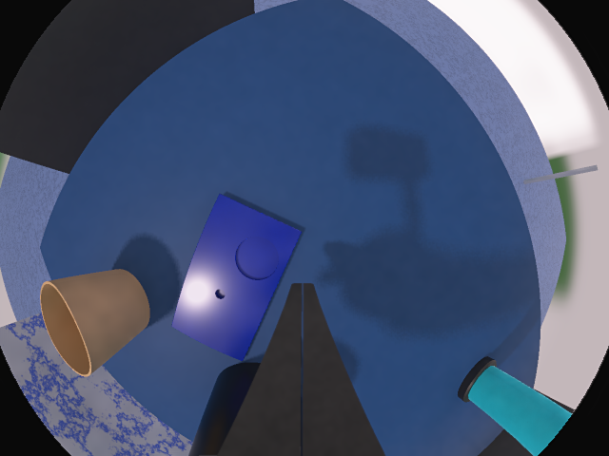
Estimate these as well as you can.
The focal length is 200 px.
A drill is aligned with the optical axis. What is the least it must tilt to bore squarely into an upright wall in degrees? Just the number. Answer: 83
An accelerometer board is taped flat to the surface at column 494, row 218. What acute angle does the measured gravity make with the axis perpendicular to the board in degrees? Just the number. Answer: 0
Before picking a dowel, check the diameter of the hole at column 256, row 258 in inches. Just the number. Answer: 1.3
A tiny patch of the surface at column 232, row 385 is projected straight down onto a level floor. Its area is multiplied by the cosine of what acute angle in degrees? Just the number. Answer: 90
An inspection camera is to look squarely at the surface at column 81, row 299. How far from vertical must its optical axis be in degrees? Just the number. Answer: 89
